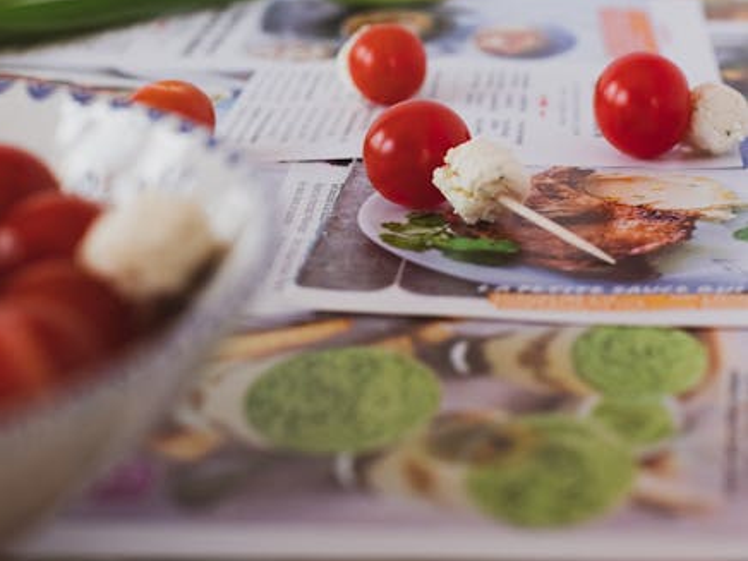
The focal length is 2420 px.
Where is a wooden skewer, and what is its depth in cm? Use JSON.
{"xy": [554, 229], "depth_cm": 57.3}
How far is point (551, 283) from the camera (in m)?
0.555
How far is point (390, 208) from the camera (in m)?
0.604
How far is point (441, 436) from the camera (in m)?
0.485
